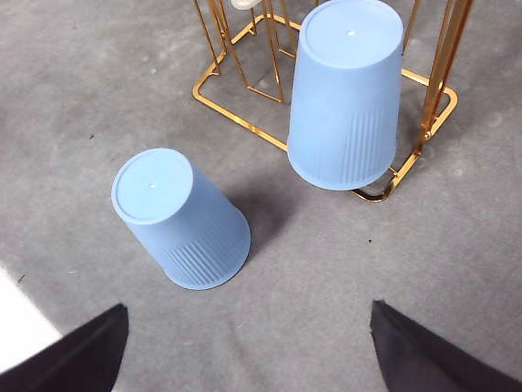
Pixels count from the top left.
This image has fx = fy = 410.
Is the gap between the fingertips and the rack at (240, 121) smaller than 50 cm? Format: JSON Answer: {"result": true}
